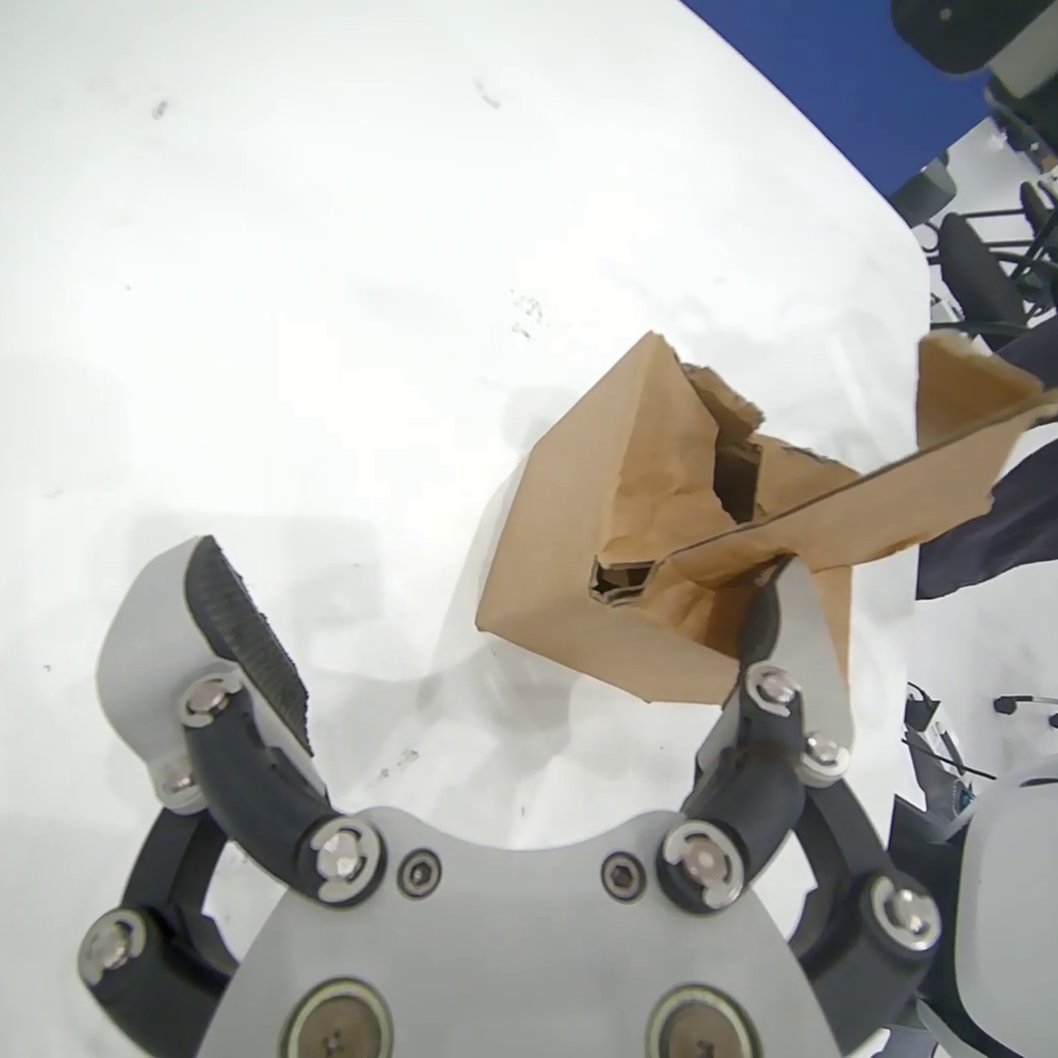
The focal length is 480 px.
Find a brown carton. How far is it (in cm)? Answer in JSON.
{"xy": [652, 501], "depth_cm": 12.1}
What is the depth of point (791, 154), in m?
0.375
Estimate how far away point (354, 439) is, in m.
0.172
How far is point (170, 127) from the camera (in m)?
0.172
